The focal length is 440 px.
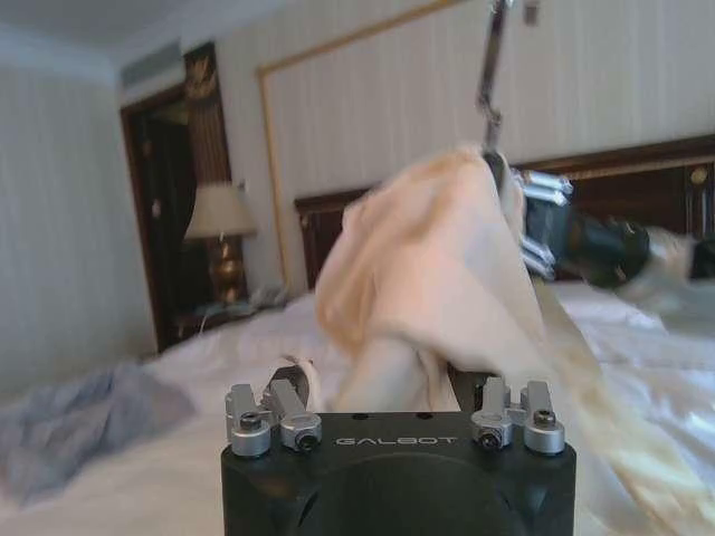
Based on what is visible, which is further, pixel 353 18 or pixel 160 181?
pixel 160 181

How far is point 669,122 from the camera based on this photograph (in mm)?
1646

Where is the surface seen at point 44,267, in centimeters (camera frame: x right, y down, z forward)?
(-216.8, -5.2, 299.2)

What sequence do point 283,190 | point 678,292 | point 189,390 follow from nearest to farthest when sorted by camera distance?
point 678,292 < point 189,390 < point 283,190

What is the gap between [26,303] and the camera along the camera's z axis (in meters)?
2.900

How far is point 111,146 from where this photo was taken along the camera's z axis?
3385 mm

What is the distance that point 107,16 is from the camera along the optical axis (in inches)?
110.71

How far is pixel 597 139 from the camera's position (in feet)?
5.834

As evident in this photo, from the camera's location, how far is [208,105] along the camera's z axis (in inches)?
113.16

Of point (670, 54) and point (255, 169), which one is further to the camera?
point (255, 169)

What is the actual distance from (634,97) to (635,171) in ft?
0.944

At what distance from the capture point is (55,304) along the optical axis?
3.045 m

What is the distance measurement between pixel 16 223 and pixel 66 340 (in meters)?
0.849

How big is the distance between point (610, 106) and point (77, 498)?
2068 millimetres

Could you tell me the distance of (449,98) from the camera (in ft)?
6.769

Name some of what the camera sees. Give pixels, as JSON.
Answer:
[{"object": "cloth", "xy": [437, 280]}]

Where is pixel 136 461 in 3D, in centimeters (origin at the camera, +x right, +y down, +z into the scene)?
(-43.6, 36.5, 85.3)

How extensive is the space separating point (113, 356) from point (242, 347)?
2.381 m
